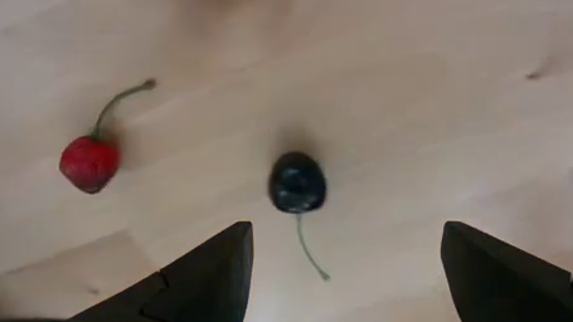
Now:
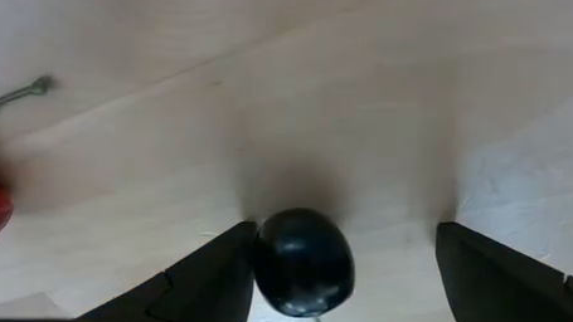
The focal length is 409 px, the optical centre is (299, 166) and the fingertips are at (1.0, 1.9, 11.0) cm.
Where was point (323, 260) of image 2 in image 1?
[306, 177]
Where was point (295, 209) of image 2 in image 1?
[292, 154]
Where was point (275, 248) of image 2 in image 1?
[280, 174]
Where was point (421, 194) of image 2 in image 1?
[360, 143]
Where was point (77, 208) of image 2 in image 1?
[160, 161]
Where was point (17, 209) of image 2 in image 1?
[123, 163]
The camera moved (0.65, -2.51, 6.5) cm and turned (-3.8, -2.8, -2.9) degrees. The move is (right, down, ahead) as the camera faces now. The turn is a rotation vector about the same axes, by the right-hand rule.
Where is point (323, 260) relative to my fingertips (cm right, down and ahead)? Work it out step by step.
In image 1: (306, 177)
Lens distortion: small
Corrected for the turn = (306, 177) rotated by (3.8, 2.8, 2.9) degrees = (326, 151)
Disparity in y = 151 - 260 = -109 px
Pixels from centre = 151 - 166 = -15 px
Depth = (focal length · move down - pixels from centre · move ahead) / disparity = (409 · (-2.51) - (-15) · 6.5) / (-109) = (-1026.59 - (-97.5)) / (-109) = -929.09 / (-109) = 8.5 cm
Right of the camera = (x - centre x) · depth / focal length = (323 - 299) · 8.5 / 409 = 0.5 cm
Down from the camera = (y - centre y) · depth / focal length = (260 - 166) · 8.5 / 409 = 2.0 cm
From the fingertips = (right, down, depth) - fingertips = (0.5, 2.0, 8.5) - (1.0, 1.9, 11.0) = (-0.5, 0.1, -2.5) cm
Between the fingers? yes
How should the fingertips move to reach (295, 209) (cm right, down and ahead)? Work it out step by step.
In image 1: (292, 154)
Lens distortion: small
Corrected for the turn = (292, 154) rotated by (3.8, 2.8, 2.9) degrees = (313, 127)
Disparity in y = 127 - 209 = -82 px
Pixels from centre = 127 - 166 = -39 px
Depth = (focal length · move down - pixels from centre · move ahead) / disparity = (409 · (-2.51) - (-39) · 6.5) / (-82) = (-1026.59 - (-253.5)) / (-82) = -773.09 / (-82) = 9.4 cm
Right of the camera = (x - centre x) · depth / focal length = (295 - 299) · 9.4 / 409 = -0.1 cm
Down from the camera = (y - centre y) · depth / focal length = (209 - 166) · 9.4 / 409 = 1.0 cm
From the fingertips = (right, down, depth) - fingertips = (-0.1, 1.0, 9.4) - (1.0, 1.9, 11.0) = (-1.1, -0.9, -1.6) cm
Between the fingers? maybe
